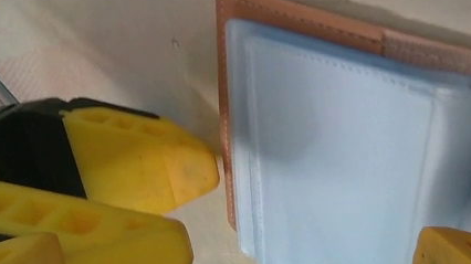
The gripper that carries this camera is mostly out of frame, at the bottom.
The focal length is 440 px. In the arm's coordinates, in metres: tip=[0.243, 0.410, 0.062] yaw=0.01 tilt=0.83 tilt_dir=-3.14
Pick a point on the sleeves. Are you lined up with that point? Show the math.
Sleeves: pixel (346, 156)
Where the gripper would land if lowered vertically: (337, 182)
Offset right in the image: about 0.002 m
Offset up in the image: about 0.009 m
Image right, in the arm's axes = (cos(yaw), sin(yaw)) = (cos(0.01), sin(0.01)) = (1.000, 0.010)
Image up, in the arm's axes = (-sin(yaw), cos(yaw)) = (-0.010, 1.000)
Move = offset right * image right + offset up * image up = 0.002 * (1.000, 0.010) + 0.009 * (-0.010, 1.000) = (0.002, 0.009) m
Goal = tip + move = (0.243, 0.410) + (0.002, 0.009) = (0.245, 0.419) m
Distance to move = sqrt(0.002^2 + 0.009^2) = 0.009 m
Lined up (within 0.02 m)? 0.009 < 0.02, so yes
